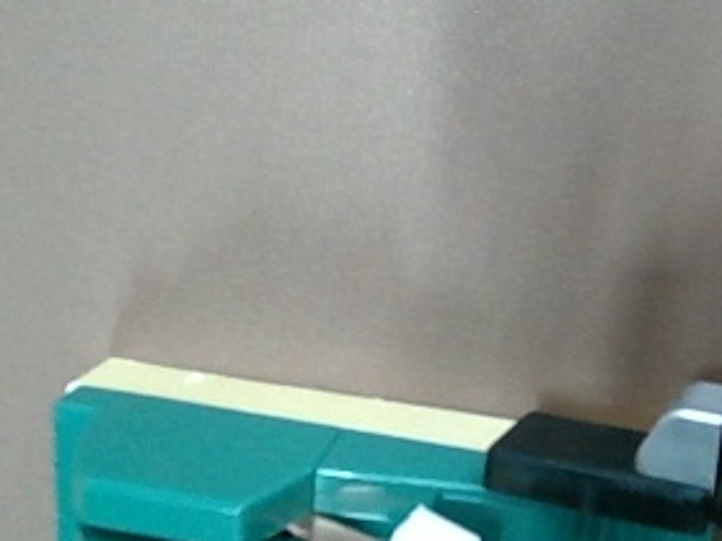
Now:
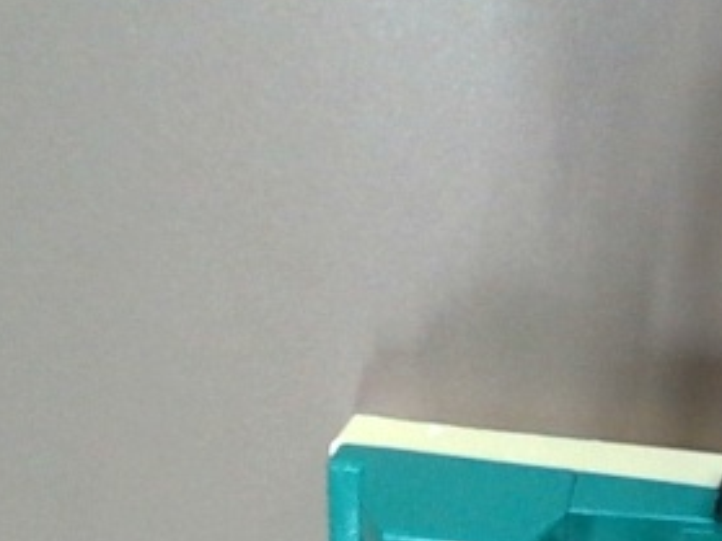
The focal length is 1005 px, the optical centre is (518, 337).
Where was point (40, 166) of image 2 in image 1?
out of view
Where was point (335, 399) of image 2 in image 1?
[87, 340]
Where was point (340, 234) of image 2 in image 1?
[92, 146]
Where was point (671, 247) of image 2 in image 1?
[461, 178]
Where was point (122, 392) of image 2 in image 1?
out of view
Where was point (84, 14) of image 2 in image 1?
out of view
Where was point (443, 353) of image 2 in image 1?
[208, 291]
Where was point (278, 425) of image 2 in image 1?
[23, 368]
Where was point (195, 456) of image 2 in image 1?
out of view
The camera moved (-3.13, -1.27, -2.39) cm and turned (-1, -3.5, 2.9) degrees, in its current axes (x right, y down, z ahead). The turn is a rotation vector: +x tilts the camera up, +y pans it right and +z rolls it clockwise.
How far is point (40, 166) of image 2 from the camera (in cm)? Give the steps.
Same point in image 1: out of view, so can't triangulate
Depth ≈ 21.7 cm
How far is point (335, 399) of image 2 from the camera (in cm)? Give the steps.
Same point in image 1: (87, 340)
Lens distortion: small
Without the rotation = (87, 340) rotated by (1, 3.5, -2.9) degrees = (158, 342)
Parallax in x = 158 - 335 = -177 px
Pixels from centre = 158 - 518 = -360 px
Depth = (focal length × move right - pixels from centre × move ahead) / parallax = (1005 × (-3.13) - (-360) × (-2.39)) / (-177) = (-3145.65 - 860.4) / (-177) = -4006.05 / (-177) = 22.6 cm
